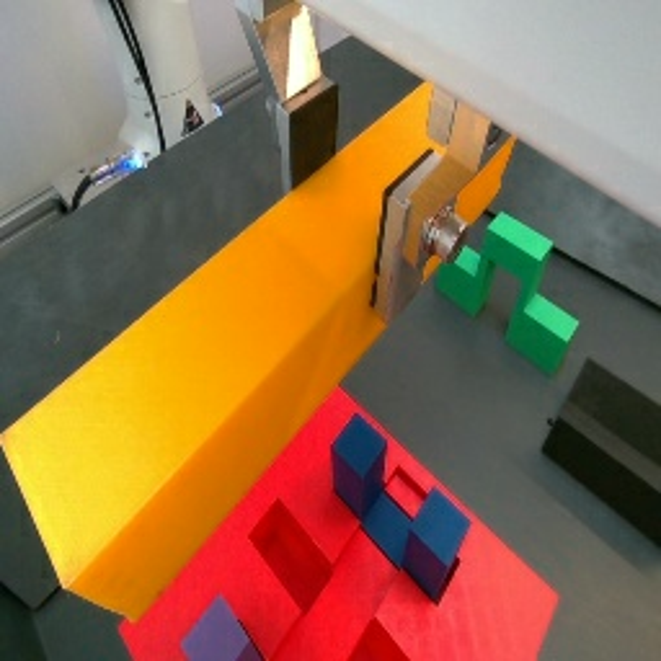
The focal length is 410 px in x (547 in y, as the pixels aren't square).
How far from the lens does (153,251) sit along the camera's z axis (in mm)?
413

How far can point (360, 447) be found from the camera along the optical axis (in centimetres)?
29.8

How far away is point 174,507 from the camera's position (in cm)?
11.3

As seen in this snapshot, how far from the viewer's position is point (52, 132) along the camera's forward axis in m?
0.78

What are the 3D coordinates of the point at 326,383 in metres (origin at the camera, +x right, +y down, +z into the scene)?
(0.002, 0.015, 0.157)

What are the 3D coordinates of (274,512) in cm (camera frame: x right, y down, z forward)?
(-4.1, 11.5, 34.6)

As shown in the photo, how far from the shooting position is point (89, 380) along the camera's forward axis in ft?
0.38

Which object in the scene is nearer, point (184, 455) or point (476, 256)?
point (184, 455)

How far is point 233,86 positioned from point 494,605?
0.89 metres

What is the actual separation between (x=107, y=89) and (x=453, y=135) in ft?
3.02

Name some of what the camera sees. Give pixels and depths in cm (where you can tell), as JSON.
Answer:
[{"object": "board", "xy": [336, 582], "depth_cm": 31.3}, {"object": "green block", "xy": [520, 244], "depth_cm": 41.6}, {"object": "fixture", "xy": [608, 440]}]

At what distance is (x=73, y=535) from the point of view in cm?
9.7

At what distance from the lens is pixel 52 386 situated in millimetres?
365

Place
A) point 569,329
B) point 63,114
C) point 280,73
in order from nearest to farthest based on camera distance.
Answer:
point 280,73 → point 569,329 → point 63,114

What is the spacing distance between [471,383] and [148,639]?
357 millimetres

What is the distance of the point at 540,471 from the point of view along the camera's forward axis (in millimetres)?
396

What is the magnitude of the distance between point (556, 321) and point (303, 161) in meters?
0.38

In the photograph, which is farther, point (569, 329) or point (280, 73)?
point (569, 329)
